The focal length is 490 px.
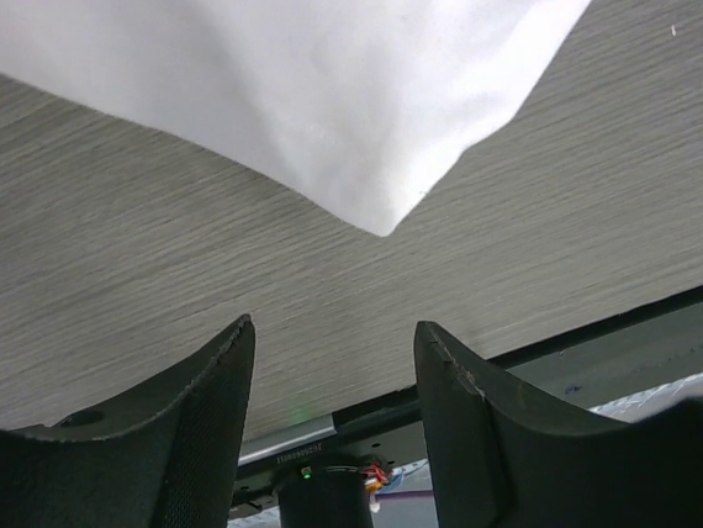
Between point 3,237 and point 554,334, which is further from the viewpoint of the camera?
point 554,334

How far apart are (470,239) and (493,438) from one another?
14.6 cm

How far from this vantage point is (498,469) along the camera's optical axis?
7.1 centimetres

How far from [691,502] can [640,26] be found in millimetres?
162

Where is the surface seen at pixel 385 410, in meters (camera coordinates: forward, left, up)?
(0.313, -0.022, -0.095)

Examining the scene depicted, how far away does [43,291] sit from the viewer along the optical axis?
0.607ft

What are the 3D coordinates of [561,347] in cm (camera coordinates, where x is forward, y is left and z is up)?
(29.7, -12.9, -5.1)

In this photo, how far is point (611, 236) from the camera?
229mm

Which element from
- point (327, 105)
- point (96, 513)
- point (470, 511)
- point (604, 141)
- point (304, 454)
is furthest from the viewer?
point (304, 454)

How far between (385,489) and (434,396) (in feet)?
1.078

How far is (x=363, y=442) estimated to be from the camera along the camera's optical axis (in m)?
0.335

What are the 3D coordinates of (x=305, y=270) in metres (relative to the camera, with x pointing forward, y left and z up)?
(0.205, 0.020, -0.003)

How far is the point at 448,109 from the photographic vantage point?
0.131 m

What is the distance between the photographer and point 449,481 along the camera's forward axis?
10.2 cm

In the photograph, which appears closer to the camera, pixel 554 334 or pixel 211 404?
pixel 211 404

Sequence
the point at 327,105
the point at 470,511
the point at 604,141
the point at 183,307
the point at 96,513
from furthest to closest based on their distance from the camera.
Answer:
the point at 183,307
the point at 604,141
the point at 327,105
the point at 470,511
the point at 96,513

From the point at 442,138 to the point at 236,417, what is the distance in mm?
92

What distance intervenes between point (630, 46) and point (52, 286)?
0.732 ft

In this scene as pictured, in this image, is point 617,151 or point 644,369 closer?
point 617,151

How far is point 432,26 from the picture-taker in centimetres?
11.8

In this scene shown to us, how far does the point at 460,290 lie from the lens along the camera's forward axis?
23.7cm

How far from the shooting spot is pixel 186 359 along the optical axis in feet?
0.344

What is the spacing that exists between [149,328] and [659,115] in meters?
0.224
